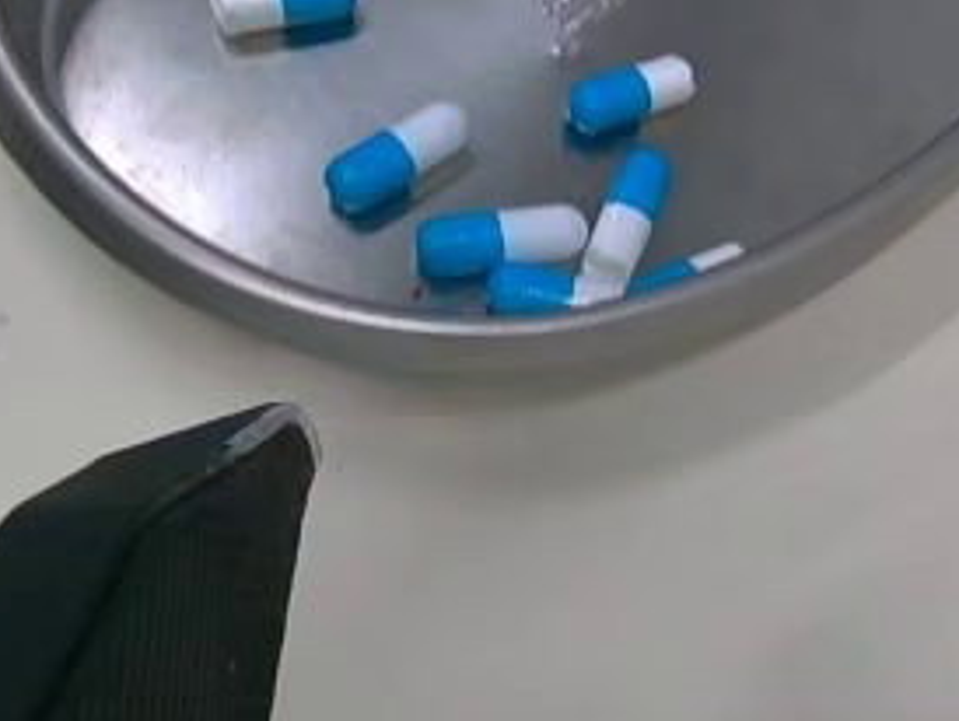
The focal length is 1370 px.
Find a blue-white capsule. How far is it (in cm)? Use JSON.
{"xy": [369, 176], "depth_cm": 17.7}
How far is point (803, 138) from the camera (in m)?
0.198
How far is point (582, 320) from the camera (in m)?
0.158
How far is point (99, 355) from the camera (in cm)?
16.6
